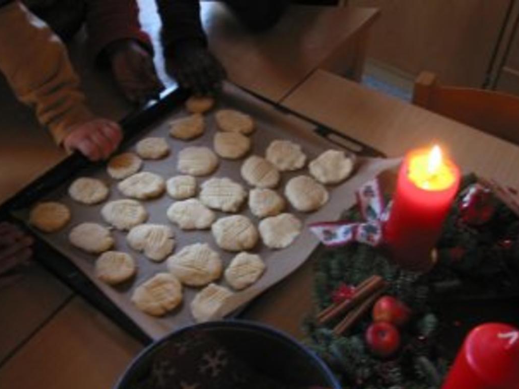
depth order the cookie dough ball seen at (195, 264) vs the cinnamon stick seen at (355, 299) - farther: cookie dough ball
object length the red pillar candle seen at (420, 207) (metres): 0.113
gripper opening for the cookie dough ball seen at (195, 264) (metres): 0.059
